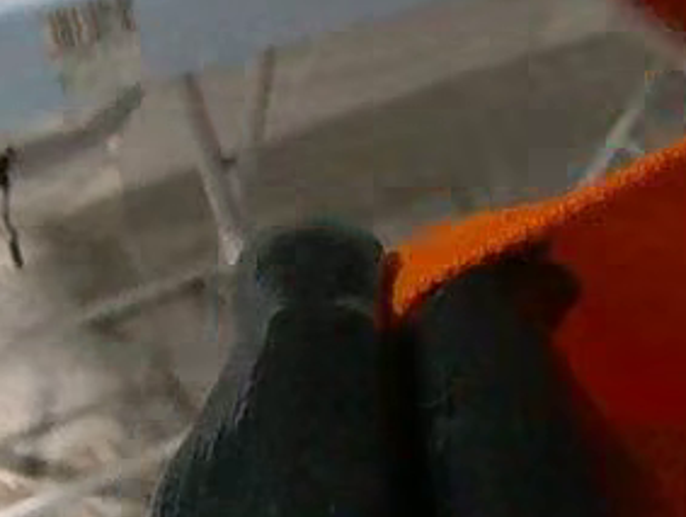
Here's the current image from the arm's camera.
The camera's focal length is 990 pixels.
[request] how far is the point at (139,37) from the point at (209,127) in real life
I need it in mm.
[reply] 527
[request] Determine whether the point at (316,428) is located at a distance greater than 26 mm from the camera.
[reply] Yes
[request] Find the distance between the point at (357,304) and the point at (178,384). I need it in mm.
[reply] 1080
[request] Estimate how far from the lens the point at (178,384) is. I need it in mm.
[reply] 1133
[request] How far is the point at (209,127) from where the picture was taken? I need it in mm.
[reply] 866
